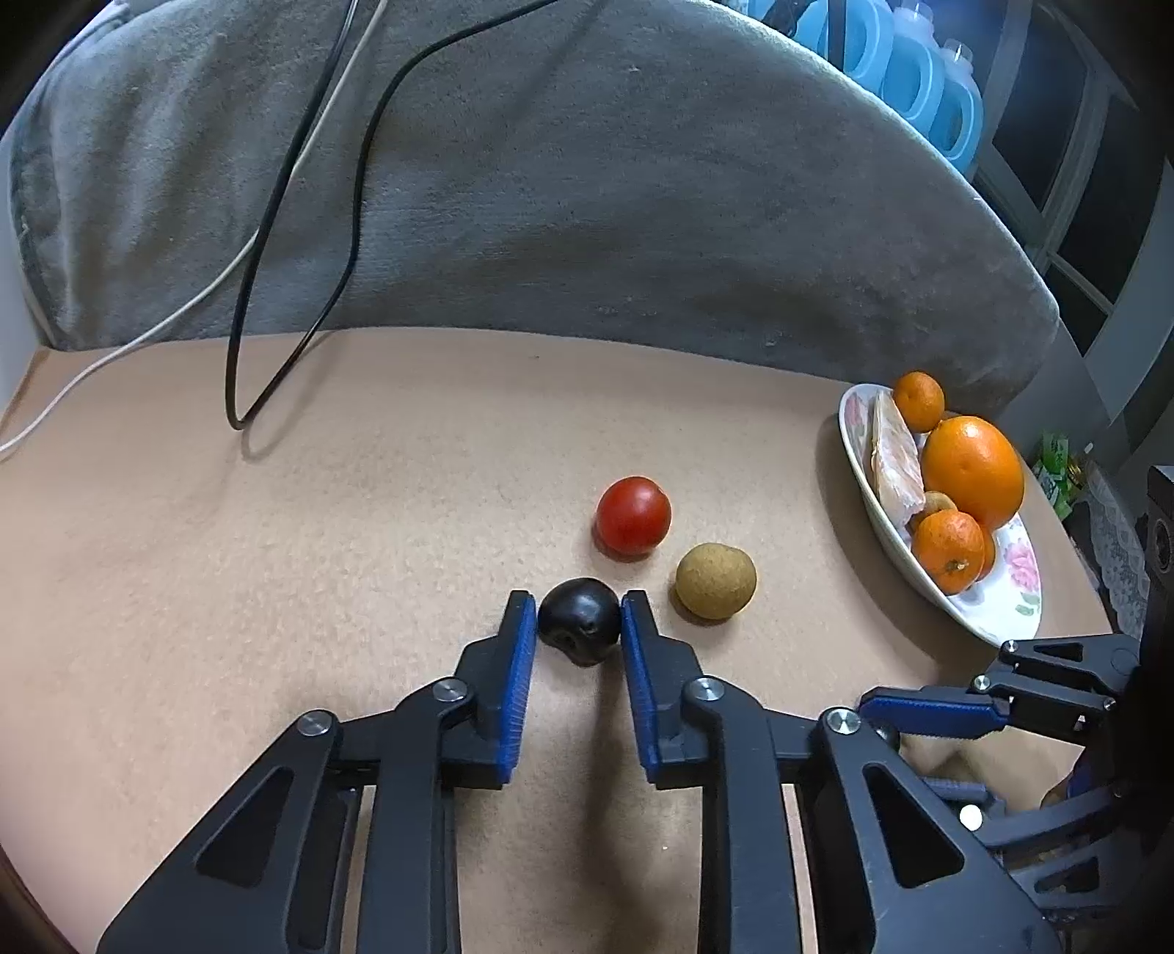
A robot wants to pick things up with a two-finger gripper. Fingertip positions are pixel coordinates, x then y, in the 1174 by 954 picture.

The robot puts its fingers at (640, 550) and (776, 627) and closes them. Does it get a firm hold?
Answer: No

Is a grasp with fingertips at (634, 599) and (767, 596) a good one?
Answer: Yes

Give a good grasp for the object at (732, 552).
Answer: [[701, 677], [705, 519]]

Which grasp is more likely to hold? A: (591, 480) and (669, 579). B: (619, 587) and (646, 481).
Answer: B

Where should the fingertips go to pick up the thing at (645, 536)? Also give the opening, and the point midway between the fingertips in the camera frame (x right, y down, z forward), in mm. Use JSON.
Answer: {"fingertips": [[565, 528], [686, 526]], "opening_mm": 44, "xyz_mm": [17, 13, 149]}

